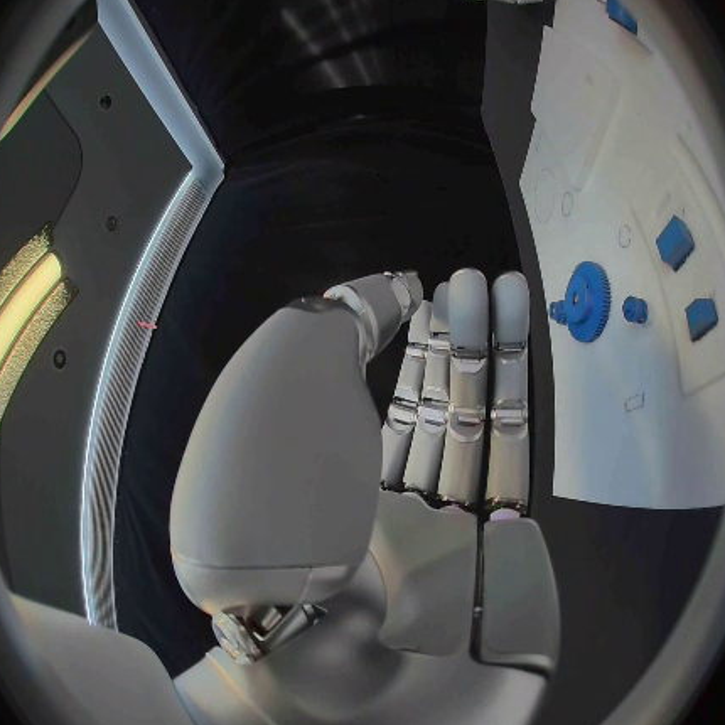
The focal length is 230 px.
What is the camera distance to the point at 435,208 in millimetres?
699

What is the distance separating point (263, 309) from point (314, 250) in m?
0.270

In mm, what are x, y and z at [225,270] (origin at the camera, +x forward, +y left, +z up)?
(981, 684, 366)

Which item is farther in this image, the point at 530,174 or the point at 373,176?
the point at 373,176

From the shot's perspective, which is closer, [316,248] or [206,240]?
[316,248]

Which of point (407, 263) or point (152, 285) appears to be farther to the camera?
point (152, 285)

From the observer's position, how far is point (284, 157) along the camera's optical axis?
1039mm

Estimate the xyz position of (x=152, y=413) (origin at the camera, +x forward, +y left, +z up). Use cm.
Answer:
(98.4, 122.5, -25.1)

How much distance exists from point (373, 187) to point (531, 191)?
67.0cm

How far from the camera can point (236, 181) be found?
3.826 ft

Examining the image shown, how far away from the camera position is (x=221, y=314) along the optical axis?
921 millimetres

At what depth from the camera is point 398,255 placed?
0.707 m

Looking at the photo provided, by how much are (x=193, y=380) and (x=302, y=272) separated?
682 mm

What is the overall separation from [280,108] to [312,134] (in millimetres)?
269

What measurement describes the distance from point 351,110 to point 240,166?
85.4 cm

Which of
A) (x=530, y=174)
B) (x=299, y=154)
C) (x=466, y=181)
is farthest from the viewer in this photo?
(x=299, y=154)

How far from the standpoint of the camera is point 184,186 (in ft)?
3.720

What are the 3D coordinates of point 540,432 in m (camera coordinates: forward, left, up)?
(0.260, -0.250, -0.080)

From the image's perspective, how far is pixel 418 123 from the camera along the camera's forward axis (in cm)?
80.4

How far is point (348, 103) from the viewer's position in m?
0.865

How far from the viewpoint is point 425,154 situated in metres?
0.759

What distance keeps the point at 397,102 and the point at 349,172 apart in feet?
1.280

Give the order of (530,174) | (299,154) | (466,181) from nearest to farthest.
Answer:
(530,174) → (466,181) → (299,154)
